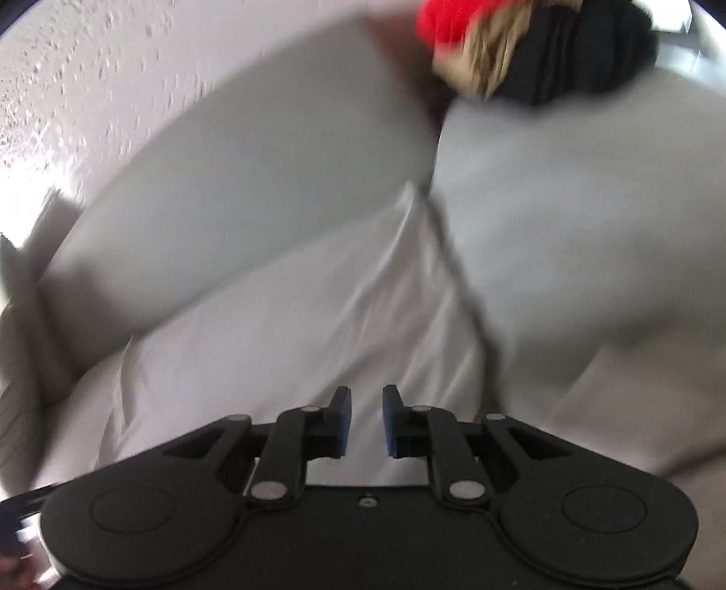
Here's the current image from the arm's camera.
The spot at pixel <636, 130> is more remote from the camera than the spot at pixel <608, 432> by 41 mm.
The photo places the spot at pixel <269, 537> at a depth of 44 mm.
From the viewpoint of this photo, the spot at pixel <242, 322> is 318 mm away.
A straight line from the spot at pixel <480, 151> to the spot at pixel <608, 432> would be 230 mm long.
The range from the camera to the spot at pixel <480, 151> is 244 mm.
